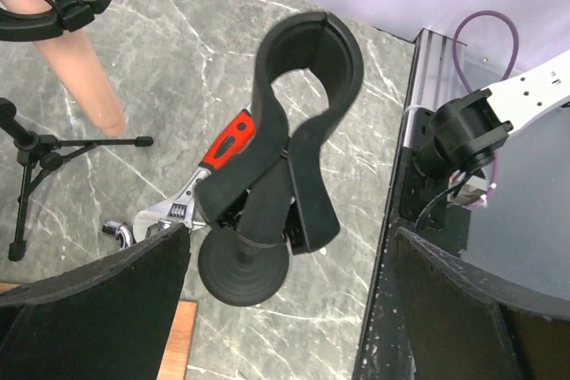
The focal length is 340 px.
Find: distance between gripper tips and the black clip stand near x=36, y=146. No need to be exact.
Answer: About 35 centimeters.
